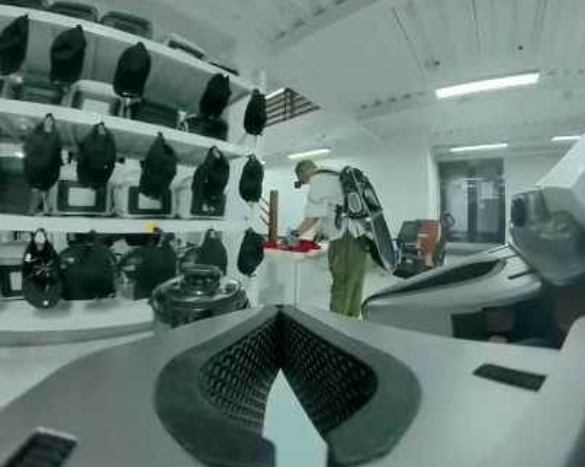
What's the 3D distance the spot at (238, 157) to the spot at (82, 187)? Straight-line distance, the spot at (238, 157) to the spot at (82, 187): 84 cm.
Which one is deeper in the image, the spot at (219, 292) or the spot at (82, 187)? Depth comparison of the spot at (82, 187) and the spot at (219, 292): the farther is the spot at (82, 187).
How far off is the spot at (238, 157) from whoever took this picture? The camera is separated from the spot at (238, 157) by 121 cm.
Which would the camera see as farther away: the spot at (185, 31) or the spot at (443, 109)? Between the spot at (185, 31) and the spot at (443, 109), the more distant from the lens is the spot at (443, 109).
Quick check: how far is the spot at (219, 292) from the spot at (443, 109)? The distance from the spot at (219, 292) to the spot at (443, 109) is 405 cm.
Find the depth of the spot at (338, 200). The estimated depth of the spot at (338, 200) from the camera is 150 cm.
How far from the camera would you say the spot at (286, 216) is? Looking through the camera, the spot at (286, 216) is about 537 cm away.
Please give distance of the spot at (338, 200) from the spot at (185, 31). distance from the spot at (338, 200) to the spot at (185, 31) is roughly 198 cm
